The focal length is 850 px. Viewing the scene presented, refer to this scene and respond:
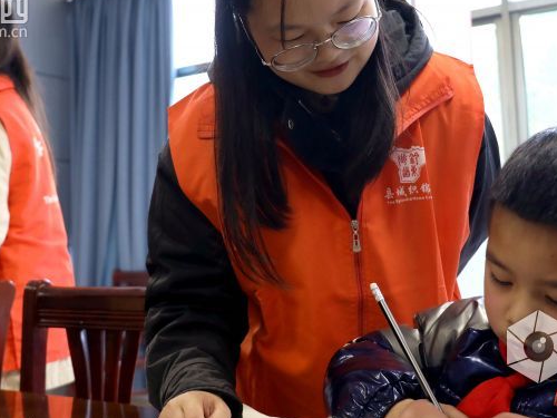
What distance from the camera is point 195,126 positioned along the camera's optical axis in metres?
1.08

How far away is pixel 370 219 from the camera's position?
39.9 inches

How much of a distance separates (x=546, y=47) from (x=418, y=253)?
11.5 feet

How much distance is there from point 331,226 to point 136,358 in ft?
1.67

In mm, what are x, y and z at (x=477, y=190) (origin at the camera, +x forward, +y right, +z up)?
(1135, 266, 25)

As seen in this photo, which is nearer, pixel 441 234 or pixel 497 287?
pixel 497 287

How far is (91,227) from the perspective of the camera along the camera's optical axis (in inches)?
217

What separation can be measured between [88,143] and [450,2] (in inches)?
125

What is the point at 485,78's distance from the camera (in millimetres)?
4196

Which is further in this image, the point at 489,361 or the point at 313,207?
the point at 313,207

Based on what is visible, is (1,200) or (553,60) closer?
(1,200)

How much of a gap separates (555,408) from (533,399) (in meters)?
0.04

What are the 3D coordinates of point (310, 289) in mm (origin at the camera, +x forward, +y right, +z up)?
(1021, 38, -96)

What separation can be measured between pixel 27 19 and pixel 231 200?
486 centimetres

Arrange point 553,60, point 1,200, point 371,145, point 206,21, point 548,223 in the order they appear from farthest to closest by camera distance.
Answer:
point 206,21
point 553,60
point 1,200
point 371,145
point 548,223

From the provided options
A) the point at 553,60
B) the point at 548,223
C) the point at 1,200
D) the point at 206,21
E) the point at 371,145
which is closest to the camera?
the point at 548,223

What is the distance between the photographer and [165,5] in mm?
5283

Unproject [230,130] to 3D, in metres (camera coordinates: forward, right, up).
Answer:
(1.03, -0.06, 0.09)

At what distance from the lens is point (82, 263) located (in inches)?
217

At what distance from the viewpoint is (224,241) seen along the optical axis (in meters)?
1.04

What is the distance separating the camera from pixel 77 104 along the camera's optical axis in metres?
5.75

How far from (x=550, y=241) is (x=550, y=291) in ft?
0.15

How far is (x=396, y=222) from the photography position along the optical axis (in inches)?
41.0
